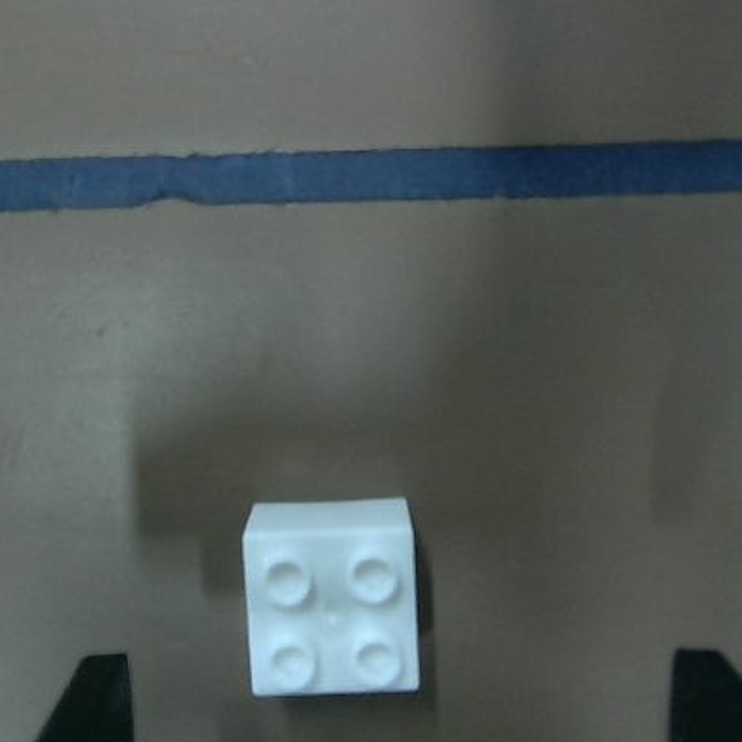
the block near (329, 569) lateral side relative to the gripper ... left
Vertical end effector aim correction toward the block near (329, 569) (wrist cam) ... up
